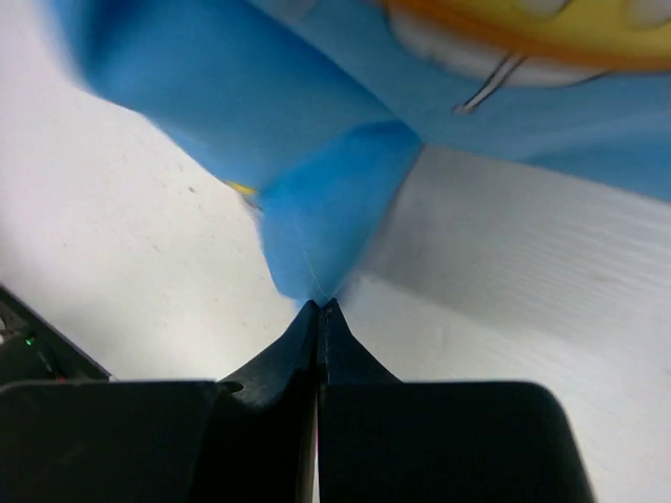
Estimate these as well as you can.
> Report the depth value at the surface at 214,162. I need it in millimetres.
about 168 mm
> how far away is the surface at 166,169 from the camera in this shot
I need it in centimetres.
about 20.8 cm
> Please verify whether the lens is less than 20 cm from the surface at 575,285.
yes
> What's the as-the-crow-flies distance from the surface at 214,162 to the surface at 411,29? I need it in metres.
about 0.093 m
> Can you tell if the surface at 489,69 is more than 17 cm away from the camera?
no
